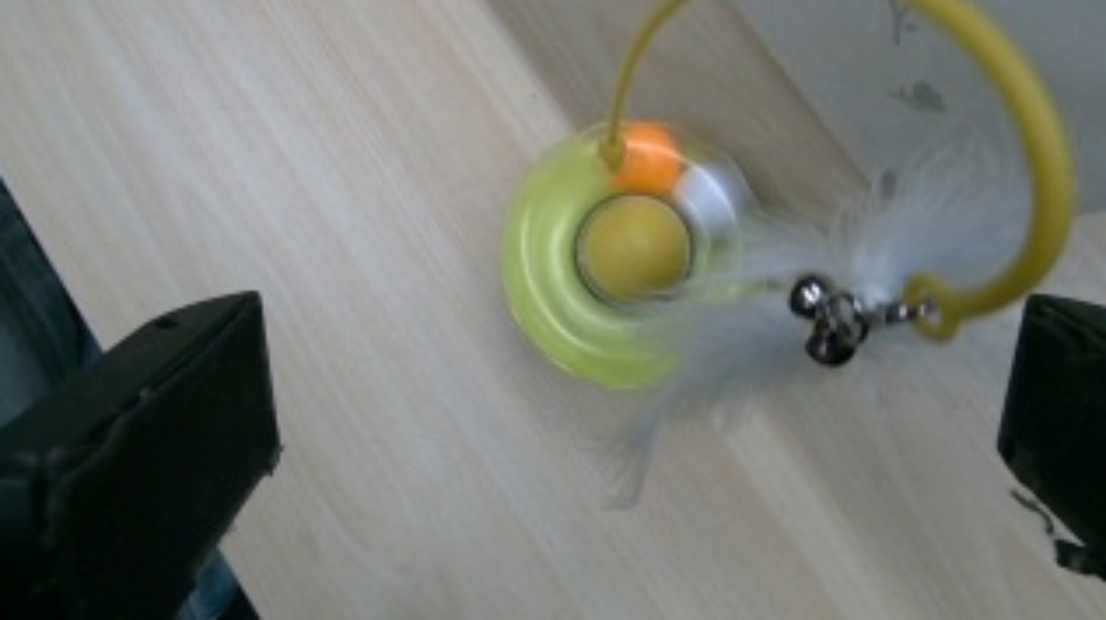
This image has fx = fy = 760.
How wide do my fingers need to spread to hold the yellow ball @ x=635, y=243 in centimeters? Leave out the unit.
3.4
